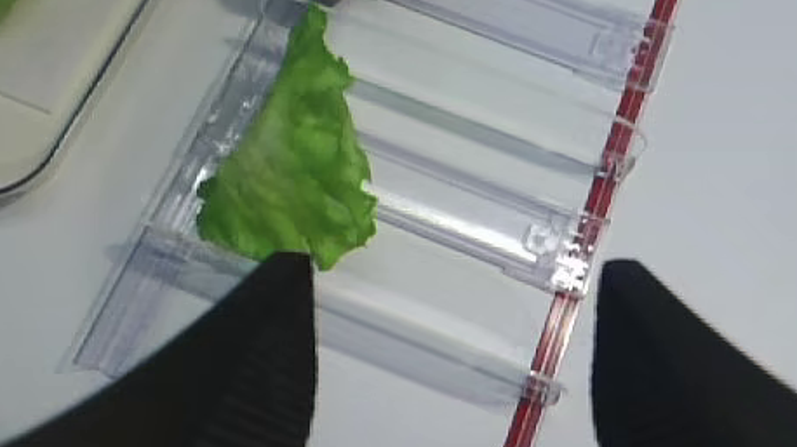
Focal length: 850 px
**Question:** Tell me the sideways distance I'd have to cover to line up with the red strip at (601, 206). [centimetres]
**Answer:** Around 6.4 centimetres right.

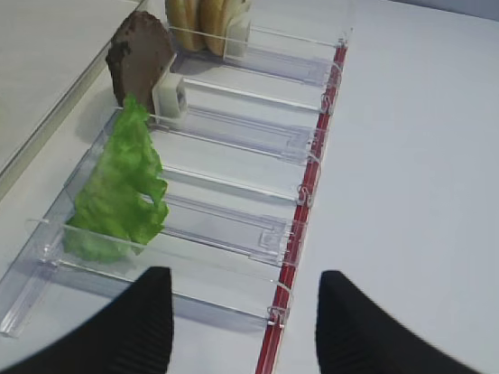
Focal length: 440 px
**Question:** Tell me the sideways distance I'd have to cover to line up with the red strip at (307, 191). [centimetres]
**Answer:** Around 5.0 centimetres right.

